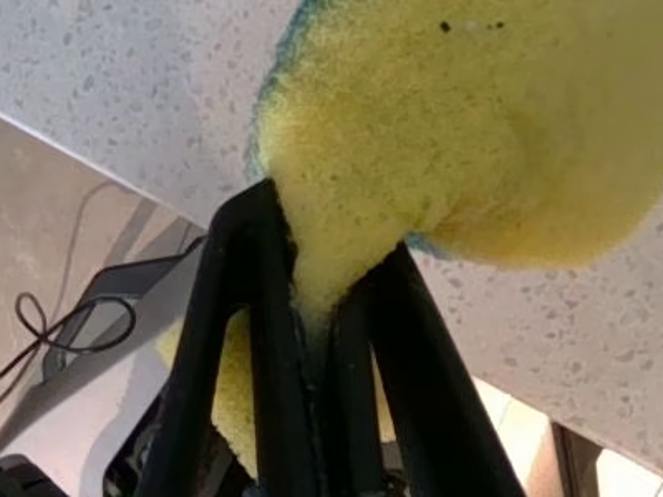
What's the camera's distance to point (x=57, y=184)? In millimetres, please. 1390
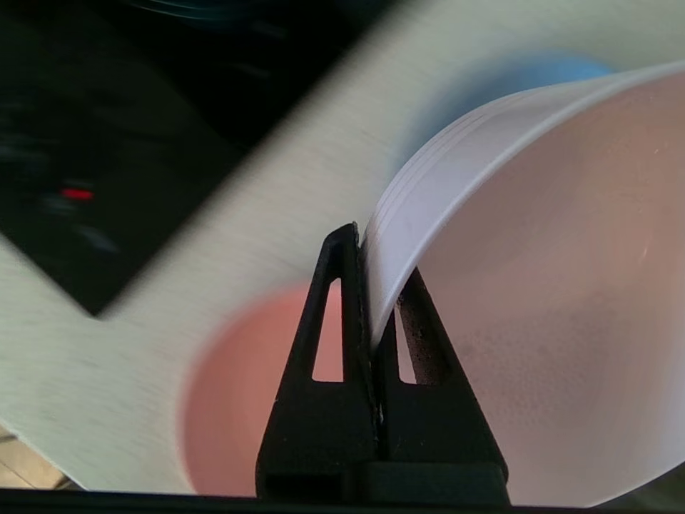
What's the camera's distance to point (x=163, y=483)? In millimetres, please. 325
